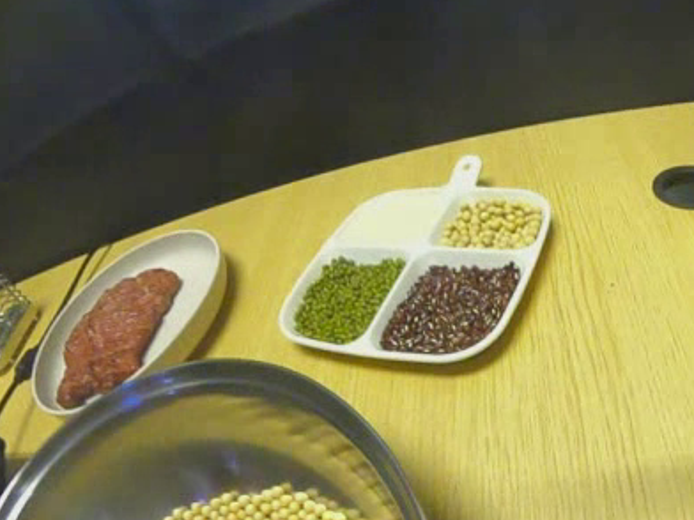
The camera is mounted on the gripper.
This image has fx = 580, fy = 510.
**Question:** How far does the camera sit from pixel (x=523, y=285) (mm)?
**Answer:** I'd estimate 299 millimetres.

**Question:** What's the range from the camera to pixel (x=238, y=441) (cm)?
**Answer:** Around 27.1 centimetres.

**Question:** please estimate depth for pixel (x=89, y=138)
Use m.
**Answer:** Approximately 0.602 metres.

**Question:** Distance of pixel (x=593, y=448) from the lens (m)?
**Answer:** It's 0.218 metres away.

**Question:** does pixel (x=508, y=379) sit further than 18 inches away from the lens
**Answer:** Nope.

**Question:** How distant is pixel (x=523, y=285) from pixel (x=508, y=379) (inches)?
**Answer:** 2.4 inches

